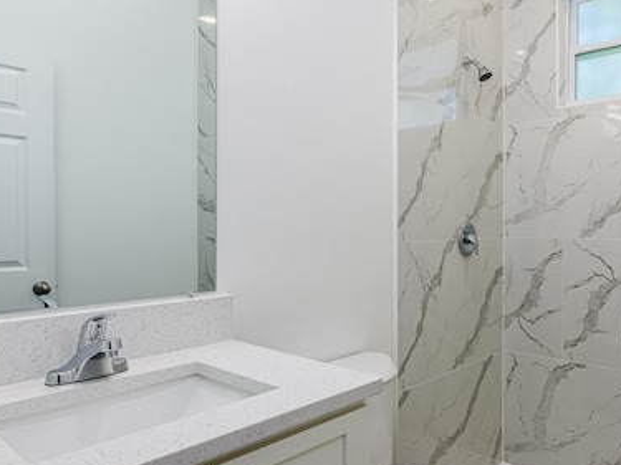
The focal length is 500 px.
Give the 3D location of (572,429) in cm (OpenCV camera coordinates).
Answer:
(121, 91, 217)

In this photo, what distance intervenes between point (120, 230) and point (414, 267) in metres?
1.13

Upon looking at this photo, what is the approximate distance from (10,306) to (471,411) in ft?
6.09

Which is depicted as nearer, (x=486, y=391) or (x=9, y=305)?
(x=9, y=305)

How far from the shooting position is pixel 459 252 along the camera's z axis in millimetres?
2143

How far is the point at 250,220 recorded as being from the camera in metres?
1.48

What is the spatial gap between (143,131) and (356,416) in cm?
85

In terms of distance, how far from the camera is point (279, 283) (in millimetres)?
1554

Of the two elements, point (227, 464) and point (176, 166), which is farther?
point (176, 166)

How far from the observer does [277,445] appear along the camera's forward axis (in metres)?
0.88

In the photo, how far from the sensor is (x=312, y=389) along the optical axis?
98 centimetres

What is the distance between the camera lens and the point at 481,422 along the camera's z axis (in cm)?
227

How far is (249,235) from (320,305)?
37 cm

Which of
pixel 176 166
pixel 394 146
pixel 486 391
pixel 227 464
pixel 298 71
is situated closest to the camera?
pixel 227 464

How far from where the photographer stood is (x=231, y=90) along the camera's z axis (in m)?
1.43

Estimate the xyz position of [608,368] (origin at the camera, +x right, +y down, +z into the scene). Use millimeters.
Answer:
(1308, 597, 2042)

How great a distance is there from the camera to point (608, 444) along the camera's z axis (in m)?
2.06

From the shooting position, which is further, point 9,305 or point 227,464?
point 9,305

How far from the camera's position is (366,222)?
183 cm

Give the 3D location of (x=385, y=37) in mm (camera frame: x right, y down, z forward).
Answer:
(291, -749, 1868)

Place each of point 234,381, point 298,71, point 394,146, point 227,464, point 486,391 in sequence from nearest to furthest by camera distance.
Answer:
point 227,464 → point 234,381 → point 298,71 → point 394,146 → point 486,391

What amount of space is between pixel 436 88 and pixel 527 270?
0.99m

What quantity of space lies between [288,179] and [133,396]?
74 cm
